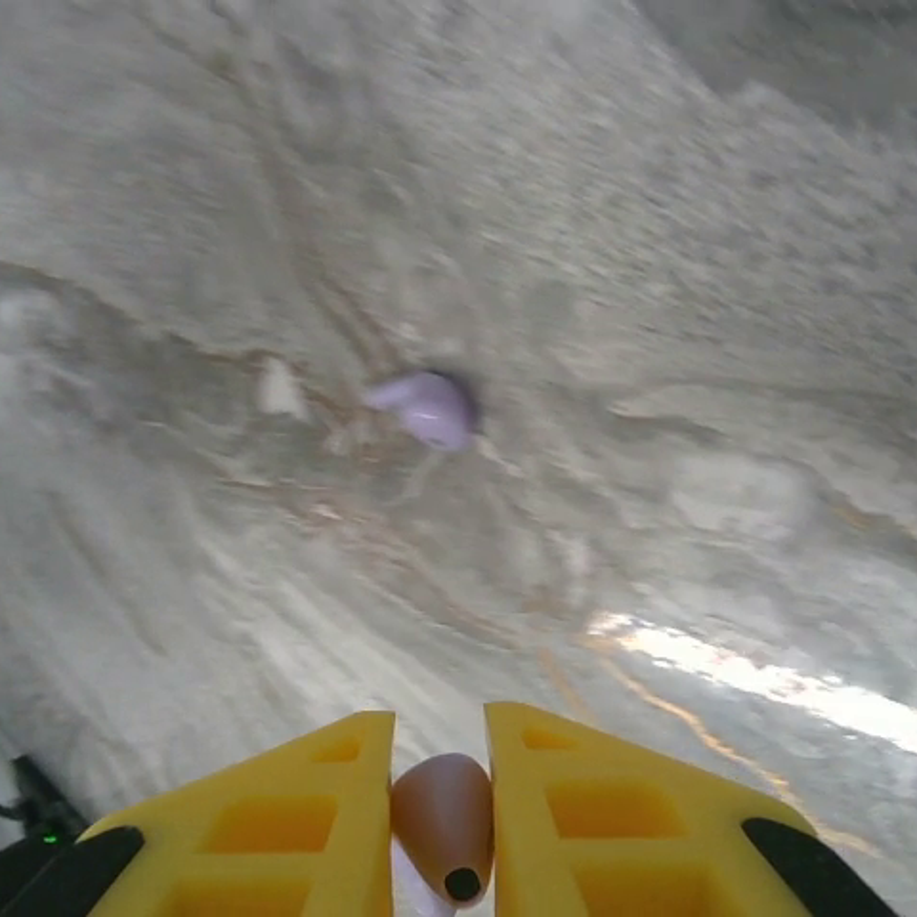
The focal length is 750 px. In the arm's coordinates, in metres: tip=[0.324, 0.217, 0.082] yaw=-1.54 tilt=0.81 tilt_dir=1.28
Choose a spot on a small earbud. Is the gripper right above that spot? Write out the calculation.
Small earbud: at (444, 822)
Going straight down, the gripper lands at: (440, 741)
Error right in the picture ≈ 0.009 m
Error up in the picture ≈ -0.002 m
Picture right, in the arm's axes = (cos(yaw), sin(yaw)) = (cos(-1.54), sin(-1.54)) = (0.031, -1.000)
Picture up, in the arm's axes = (-sin(yaw), cos(yaw)) = (1.000, 0.031)
Move = error right * picture right + error up * picture up = 0.009 * (0.031, -1.000) + (-0.002) * (1.000, 0.031) = (-0.002, -0.009) m
New position = tip + move = (0.324, 0.217) + (-0.002, -0.009) = (0.322, 0.208) m
Length of the move = sqrt((-0.002)^2 + (-0.009)^2) = 0.009 m
Lined up (within 0.02 m)? 0.009 < 0.02, so yes
